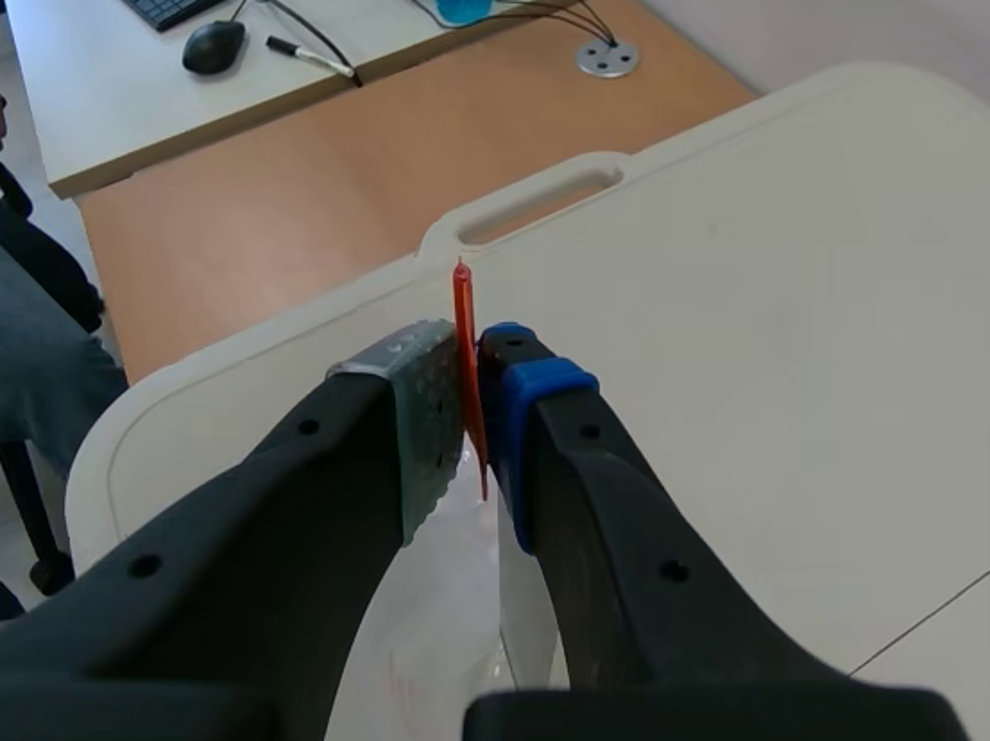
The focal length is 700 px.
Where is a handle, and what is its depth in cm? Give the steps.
Pixel: (478, 219)
Edge pixels: (421, 249), (627, 158)
Span in pixels = √((627 - 421)² + (249 - 158)²) = 225 px
Real span ≈ 13.2 cm
Distance from the camera = focal length · real span / span in pixels = 700 · 13.2 / 225 = 41.1 cm
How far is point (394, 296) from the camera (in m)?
0.363
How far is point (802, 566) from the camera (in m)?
0.280
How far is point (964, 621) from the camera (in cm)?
26.5
